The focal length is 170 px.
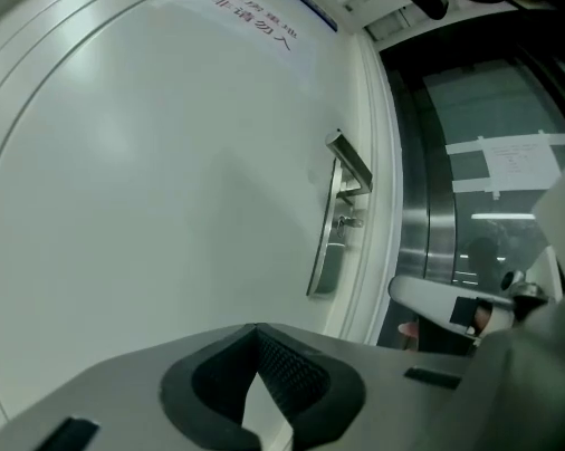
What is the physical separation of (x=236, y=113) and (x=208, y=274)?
19.8cm

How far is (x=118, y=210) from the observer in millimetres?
109

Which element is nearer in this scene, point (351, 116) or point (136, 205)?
point (136, 205)

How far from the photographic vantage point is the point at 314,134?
284 millimetres

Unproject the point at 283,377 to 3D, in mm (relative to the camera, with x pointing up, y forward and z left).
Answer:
(-81, 70, -3)

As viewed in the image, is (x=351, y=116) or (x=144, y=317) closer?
(x=144, y=317)

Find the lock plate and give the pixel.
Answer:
(327,251)

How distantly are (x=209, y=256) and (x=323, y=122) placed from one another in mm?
315

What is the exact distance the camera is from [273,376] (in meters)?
0.08

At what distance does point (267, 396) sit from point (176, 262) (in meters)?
0.26

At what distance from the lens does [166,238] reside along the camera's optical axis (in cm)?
13.6

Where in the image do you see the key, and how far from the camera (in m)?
(346, 222), 0.304 m

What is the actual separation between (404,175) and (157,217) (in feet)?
2.47

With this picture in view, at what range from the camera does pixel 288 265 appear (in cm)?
23.3

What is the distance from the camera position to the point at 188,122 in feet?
0.50

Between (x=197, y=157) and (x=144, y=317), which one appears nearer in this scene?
(x=144, y=317)

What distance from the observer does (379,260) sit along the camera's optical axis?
1.117 ft

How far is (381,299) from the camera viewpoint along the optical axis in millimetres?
336

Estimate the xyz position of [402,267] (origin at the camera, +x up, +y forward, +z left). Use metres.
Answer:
(-0.126, 0.490, -0.392)
